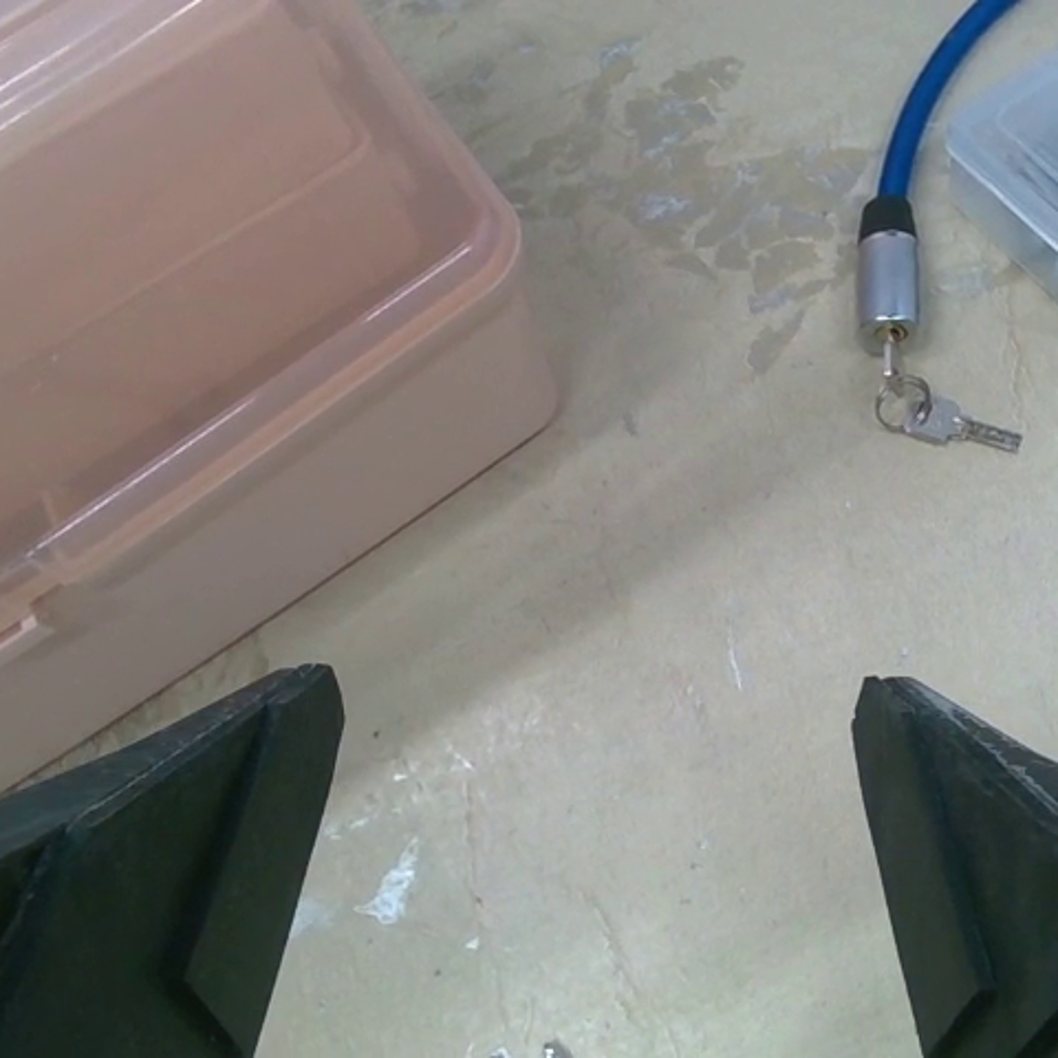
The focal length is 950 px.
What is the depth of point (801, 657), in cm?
32.7
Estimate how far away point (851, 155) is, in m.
0.40
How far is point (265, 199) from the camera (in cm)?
23.8
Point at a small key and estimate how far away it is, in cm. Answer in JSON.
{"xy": [937, 424], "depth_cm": 34.8}
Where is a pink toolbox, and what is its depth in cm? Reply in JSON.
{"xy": [120, 351], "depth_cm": 23.9}
